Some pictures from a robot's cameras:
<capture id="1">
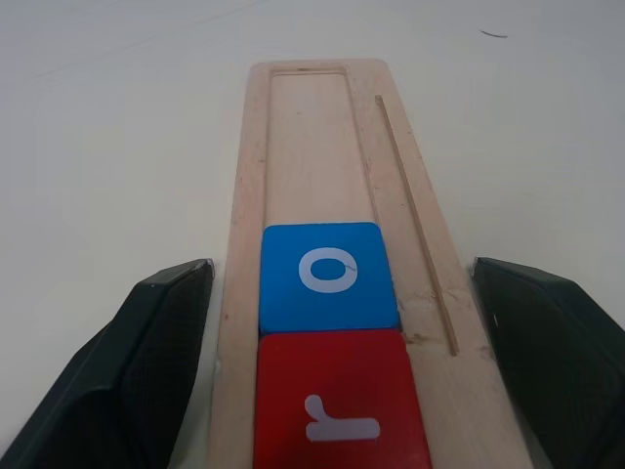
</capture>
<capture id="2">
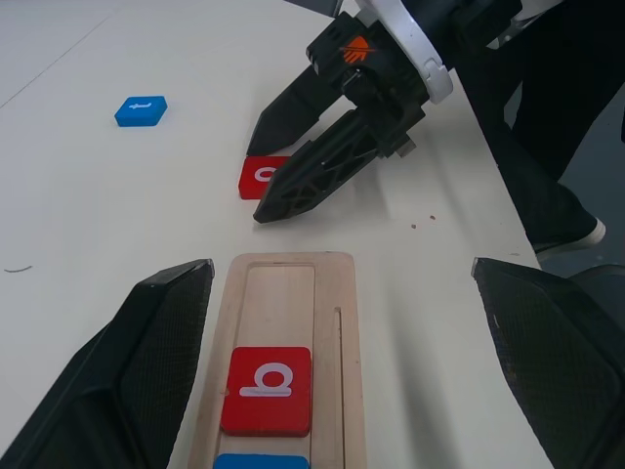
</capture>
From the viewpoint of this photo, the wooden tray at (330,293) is 178 millimetres away.
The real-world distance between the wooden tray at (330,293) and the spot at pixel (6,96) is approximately 361 millimetres.
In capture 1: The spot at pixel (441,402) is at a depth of 78 millimetres.
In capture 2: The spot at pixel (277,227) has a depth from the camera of 212 millimetres.
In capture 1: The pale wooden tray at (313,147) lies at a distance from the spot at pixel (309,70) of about 49 millimetres.
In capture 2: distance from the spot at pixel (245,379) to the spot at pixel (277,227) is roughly 93 millimetres
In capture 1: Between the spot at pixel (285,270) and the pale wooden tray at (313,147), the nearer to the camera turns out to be the spot at pixel (285,270).
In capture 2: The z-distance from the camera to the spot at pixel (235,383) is 138 millimetres.
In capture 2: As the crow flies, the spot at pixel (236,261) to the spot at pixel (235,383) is 69 millimetres.
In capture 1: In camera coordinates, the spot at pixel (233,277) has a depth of 97 millimetres.
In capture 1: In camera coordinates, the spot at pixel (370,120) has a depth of 143 millimetres.
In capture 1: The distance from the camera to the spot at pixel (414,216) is 111 millimetres.
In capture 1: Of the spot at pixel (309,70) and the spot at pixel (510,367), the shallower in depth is the spot at pixel (510,367).
